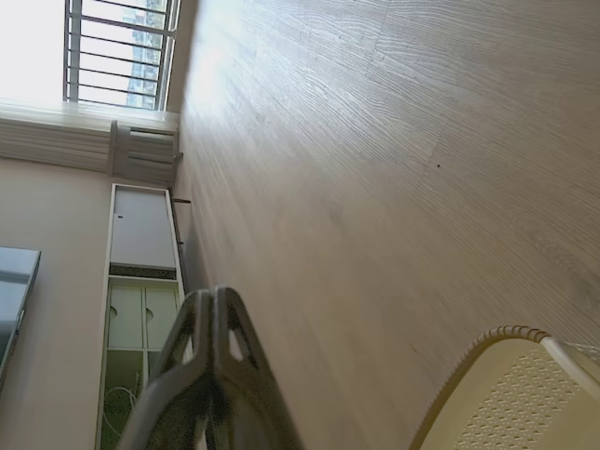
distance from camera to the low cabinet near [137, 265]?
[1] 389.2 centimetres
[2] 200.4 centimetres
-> [2]
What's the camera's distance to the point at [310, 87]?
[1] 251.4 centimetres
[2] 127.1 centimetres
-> [2]
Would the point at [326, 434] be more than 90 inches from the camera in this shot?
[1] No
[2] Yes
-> [1]
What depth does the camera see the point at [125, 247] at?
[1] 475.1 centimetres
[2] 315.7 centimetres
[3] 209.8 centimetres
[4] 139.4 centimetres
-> [3]
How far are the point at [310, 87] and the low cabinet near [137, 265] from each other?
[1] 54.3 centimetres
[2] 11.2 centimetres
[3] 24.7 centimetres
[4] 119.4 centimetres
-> [4]
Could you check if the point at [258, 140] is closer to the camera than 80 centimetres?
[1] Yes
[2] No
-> [2]
